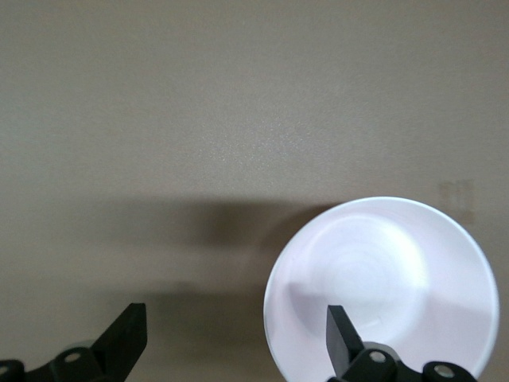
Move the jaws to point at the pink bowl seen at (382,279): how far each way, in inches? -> right 3.7 in, up 0.1 in
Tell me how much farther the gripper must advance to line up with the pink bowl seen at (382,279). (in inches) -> about 1.5 in
